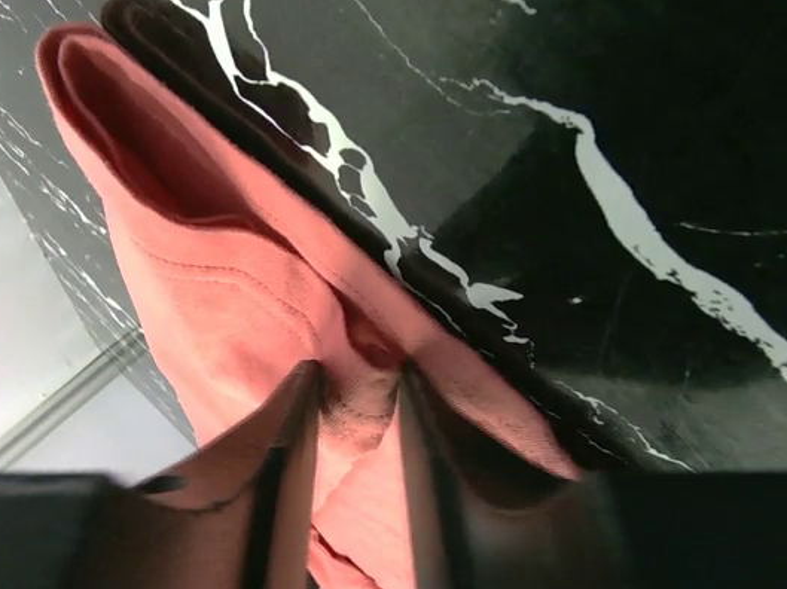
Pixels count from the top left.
jaw tips to the cloth @ (247, 286) forward along the gripper's axis:
2.0 cm.
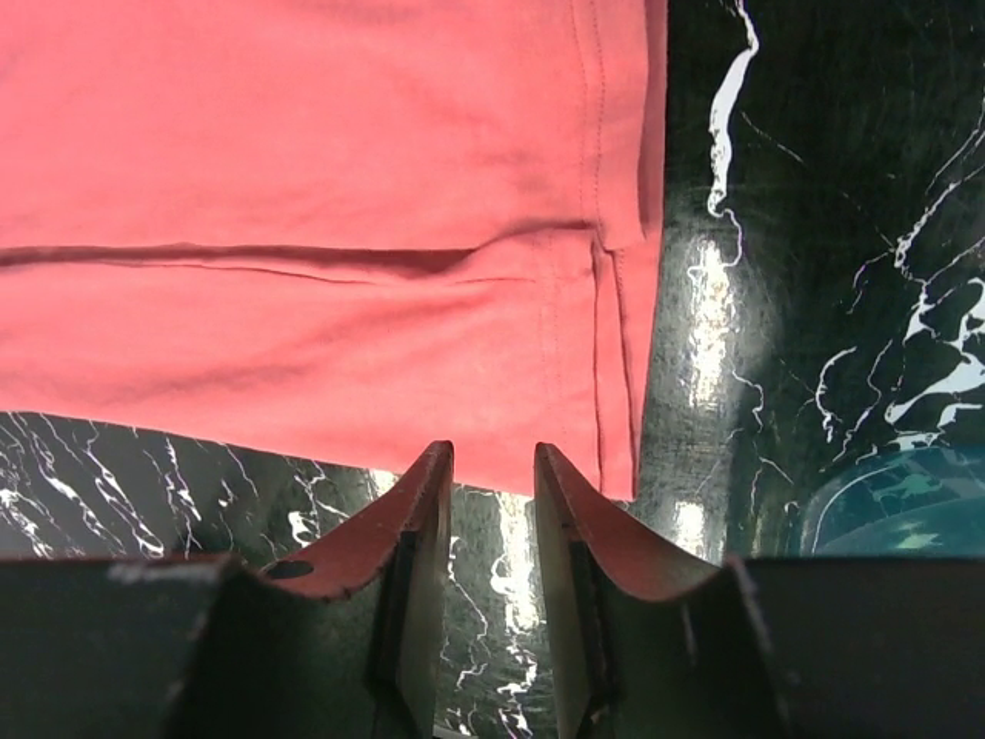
jaw tips to the cloth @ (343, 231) forward along the gripper's axis:
11.8 cm.
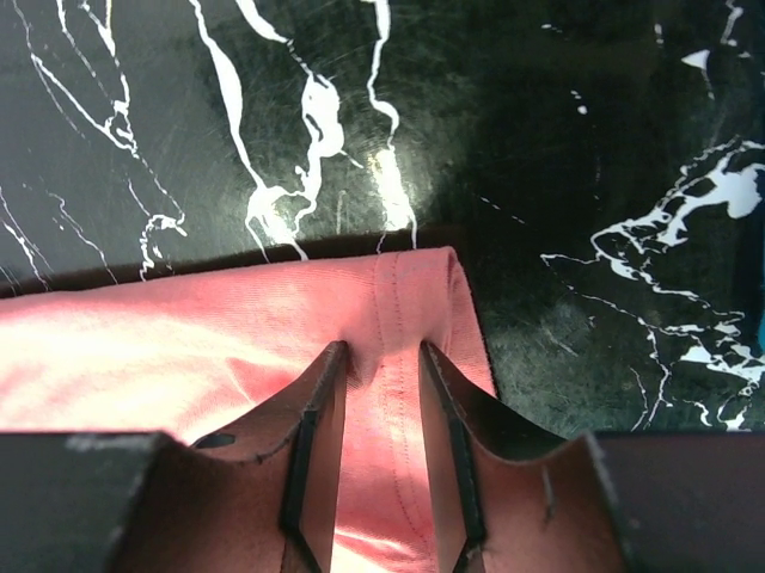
jaw tips to the cloth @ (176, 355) forward along the gripper's axis:
1.7 cm.
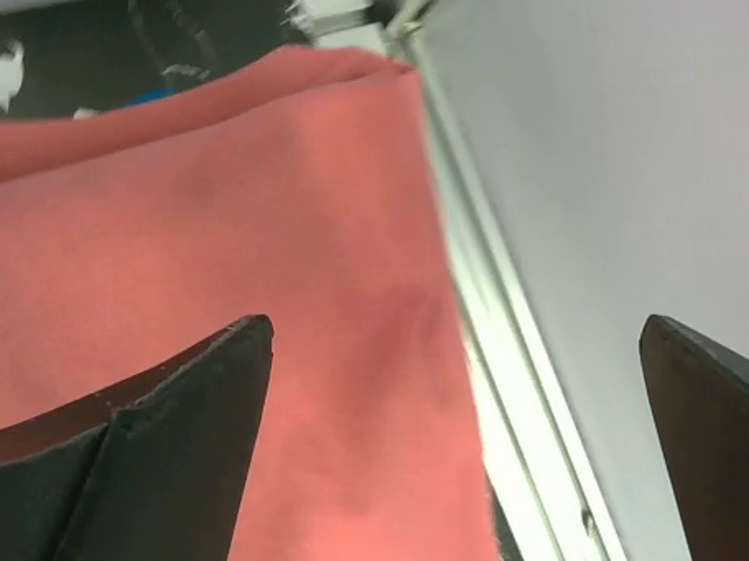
jaw tips to the cloth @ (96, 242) forward along the gripper's axis:
4.6 cm.
